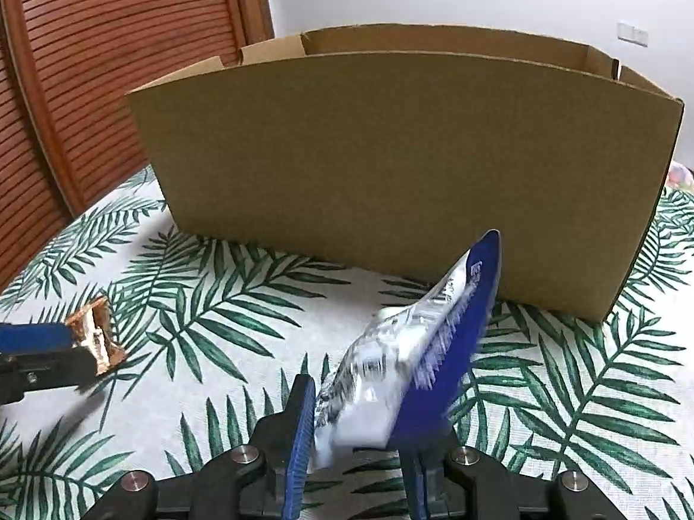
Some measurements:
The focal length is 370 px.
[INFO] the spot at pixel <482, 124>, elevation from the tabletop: 10 cm
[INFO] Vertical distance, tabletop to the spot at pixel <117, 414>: 0 cm
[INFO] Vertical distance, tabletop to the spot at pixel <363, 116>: 9 cm
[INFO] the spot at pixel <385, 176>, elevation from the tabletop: 6 cm
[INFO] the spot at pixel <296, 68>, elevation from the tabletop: 12 cm
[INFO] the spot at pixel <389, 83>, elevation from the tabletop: 11 cm
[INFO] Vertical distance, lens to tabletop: 14 cm
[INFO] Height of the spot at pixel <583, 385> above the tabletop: 0 cm
